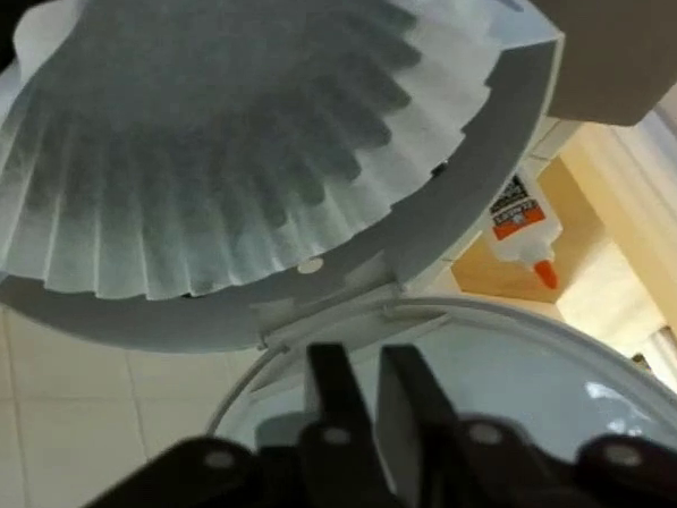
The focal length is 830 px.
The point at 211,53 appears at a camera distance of 10.4 in.
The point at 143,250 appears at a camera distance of 11.0 in.
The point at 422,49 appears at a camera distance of 9.8 in.
